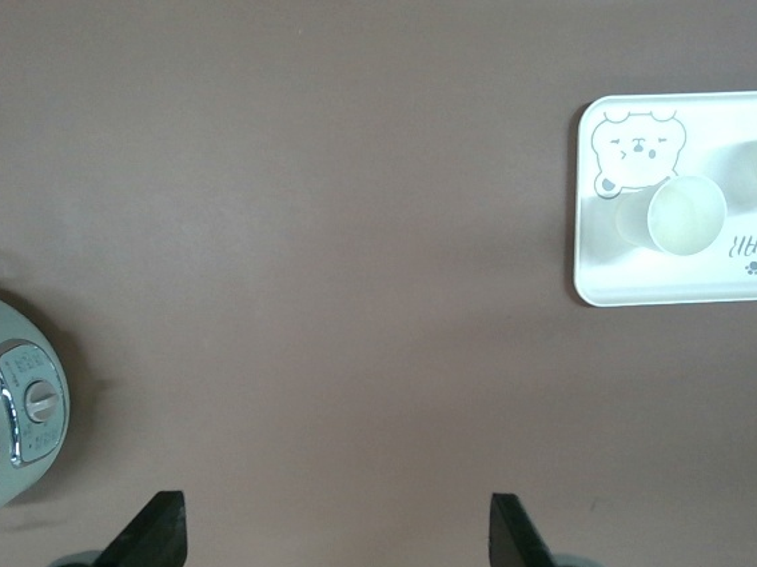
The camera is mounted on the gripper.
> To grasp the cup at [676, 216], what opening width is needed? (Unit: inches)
2.8 in
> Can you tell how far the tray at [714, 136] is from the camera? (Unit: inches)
21.7 in
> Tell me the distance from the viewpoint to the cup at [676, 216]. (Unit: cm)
50.5 cm
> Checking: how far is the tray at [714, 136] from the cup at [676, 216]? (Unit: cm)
12.7 cm
